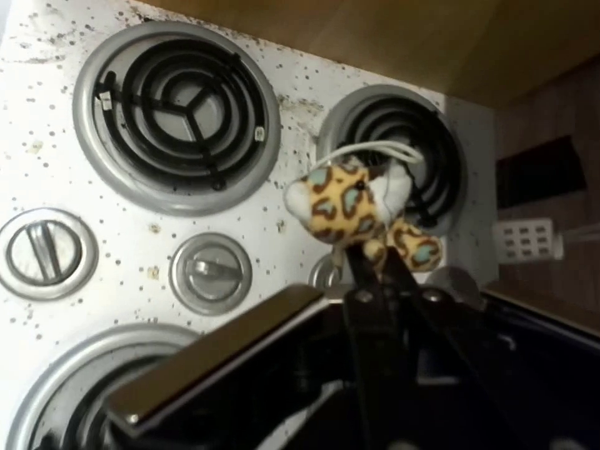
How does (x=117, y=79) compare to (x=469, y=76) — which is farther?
(x=469, y=76)

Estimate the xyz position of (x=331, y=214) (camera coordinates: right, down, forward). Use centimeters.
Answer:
(1.1, -0.4, 16.4)

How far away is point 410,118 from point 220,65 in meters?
0.152

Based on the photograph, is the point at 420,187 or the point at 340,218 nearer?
the point at 340,218

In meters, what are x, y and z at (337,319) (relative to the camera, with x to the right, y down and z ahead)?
(0.010, 0.025, 0.124)

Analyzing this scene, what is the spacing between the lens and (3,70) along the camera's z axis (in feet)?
0.902

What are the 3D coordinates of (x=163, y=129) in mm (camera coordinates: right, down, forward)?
(-89, -62, 297)

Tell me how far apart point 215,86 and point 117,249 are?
12.5 cm

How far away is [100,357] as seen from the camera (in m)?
0.257

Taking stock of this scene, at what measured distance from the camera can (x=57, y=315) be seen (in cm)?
26.1

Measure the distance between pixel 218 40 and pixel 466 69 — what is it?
0.194 m

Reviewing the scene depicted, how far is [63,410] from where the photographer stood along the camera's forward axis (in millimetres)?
244

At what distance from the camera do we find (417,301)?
131mm

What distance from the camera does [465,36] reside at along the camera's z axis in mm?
323

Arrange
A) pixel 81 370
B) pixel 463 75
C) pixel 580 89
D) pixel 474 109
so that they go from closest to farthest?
pixel 81 370 < pixel 580 89 < pixel 463 75 < pixel 474 109

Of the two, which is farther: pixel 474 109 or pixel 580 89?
pixel 474 109

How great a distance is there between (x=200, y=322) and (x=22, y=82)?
18.2cm

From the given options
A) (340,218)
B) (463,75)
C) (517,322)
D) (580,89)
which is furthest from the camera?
(463,75)

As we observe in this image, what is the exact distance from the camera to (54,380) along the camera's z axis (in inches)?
9.71

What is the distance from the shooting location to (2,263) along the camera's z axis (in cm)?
25.3

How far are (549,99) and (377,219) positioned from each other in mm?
276

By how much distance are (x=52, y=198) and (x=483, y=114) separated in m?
0.353

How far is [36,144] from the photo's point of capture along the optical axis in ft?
0.899
